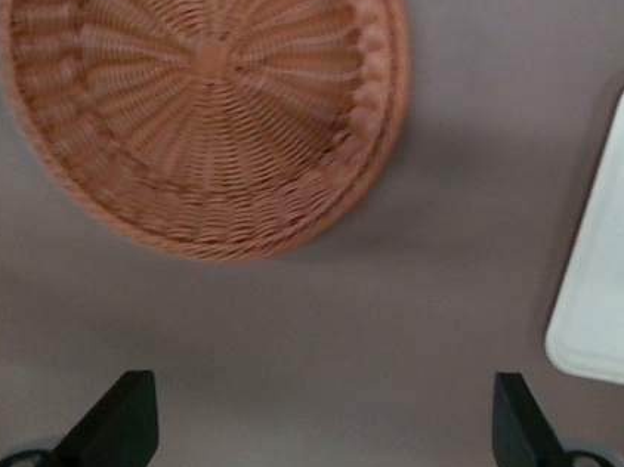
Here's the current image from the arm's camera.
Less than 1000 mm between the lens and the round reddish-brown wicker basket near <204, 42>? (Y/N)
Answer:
Y
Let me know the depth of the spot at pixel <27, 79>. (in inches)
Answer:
17.2
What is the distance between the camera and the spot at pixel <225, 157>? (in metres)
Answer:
0.464
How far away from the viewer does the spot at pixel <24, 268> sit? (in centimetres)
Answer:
54.9
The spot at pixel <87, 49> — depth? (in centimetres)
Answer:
45.5
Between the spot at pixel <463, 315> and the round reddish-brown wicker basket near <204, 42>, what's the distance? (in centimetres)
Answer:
30.6
